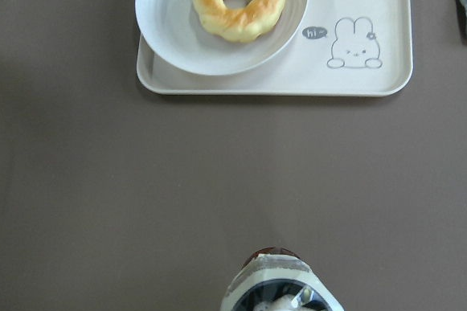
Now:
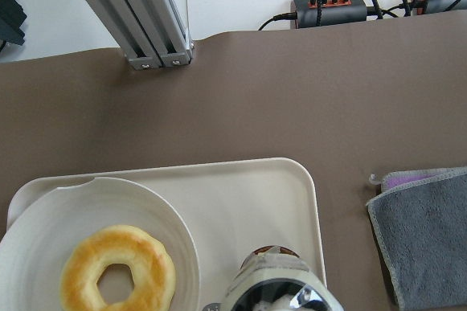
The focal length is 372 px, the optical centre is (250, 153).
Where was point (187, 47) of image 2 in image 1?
out of view
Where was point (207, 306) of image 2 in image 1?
[307, 28]
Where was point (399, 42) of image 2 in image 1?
out of view
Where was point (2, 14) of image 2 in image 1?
out of view
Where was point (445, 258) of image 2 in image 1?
out of view
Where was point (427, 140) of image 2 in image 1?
out of view
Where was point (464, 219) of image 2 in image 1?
out of view
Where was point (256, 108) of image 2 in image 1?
out of view
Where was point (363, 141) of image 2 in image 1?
out of view
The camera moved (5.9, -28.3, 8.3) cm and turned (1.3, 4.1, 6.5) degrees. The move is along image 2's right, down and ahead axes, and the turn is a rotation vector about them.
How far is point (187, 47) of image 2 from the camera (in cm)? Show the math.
In image 1: out of view, so can't triangulate
Estimated depth ≈ 38.7 cm
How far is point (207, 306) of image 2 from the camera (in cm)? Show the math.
In image 1: (307, 28)
Lens distortion: small
Without the rotation = (307, 28) rotated by (-1.3, -4.1, -6.5) degrees = (266, 34)
Shift in y = 34 − 306 = -272 px
Pixels from centre = 34 − 153 = -119 px
Depth = (focal length × move down − pixels from centre × move ahead) / shift = (372 × (-28.3) − (-119) × 8.3) / (-272) = (-10527.6 − (-987.7)) / (-272) = -9539.9 / (-272) = 35.1 cm
